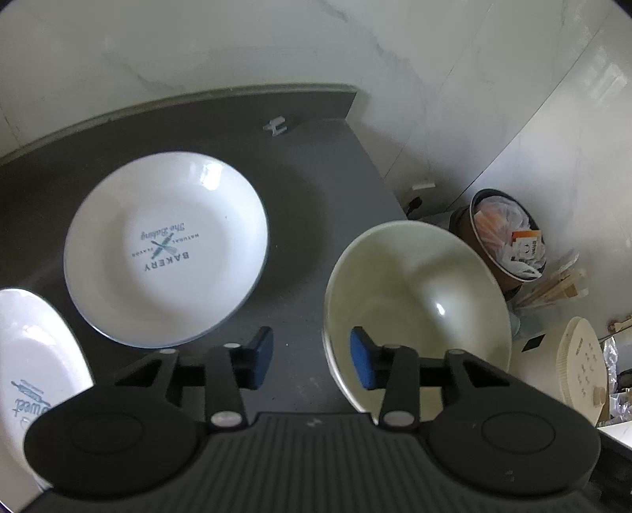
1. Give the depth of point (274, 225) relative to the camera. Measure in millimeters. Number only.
268
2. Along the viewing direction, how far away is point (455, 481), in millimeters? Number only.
38
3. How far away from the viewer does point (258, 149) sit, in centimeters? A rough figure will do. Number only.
30
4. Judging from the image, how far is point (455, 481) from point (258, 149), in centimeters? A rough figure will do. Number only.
33
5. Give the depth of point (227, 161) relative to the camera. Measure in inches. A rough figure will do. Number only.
11
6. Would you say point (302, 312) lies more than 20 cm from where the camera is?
yes
